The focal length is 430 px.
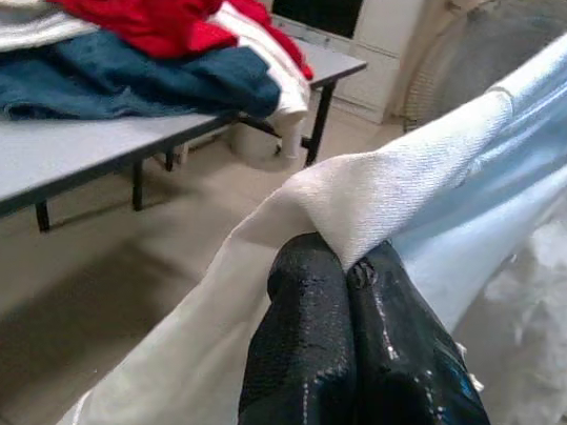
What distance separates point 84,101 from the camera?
445 millimetres

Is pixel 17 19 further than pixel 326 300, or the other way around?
pixel 17 19

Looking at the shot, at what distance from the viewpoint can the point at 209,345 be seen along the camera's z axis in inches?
4.64

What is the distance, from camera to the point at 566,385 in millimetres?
341

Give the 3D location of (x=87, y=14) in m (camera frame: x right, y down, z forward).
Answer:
(-0.223, -0.227, 0.497)

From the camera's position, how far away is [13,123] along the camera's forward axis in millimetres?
397

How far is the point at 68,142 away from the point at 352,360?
0.40m

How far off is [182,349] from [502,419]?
36.1 centimetres

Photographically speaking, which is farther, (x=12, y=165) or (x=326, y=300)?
(x=12, y=165)

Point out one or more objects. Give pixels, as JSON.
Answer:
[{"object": "white fabric", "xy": [436, 199]}]

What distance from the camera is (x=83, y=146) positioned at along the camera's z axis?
15.36 inches

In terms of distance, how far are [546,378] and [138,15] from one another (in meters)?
0.55

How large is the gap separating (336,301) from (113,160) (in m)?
0.37

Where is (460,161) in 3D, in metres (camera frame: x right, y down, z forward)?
(0.036, -0.010, 0.085)

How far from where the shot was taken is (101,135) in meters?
0.41

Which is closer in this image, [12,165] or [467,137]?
[467,137]

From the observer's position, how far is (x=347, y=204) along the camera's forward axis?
79 millimetres

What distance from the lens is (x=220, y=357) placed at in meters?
0.12
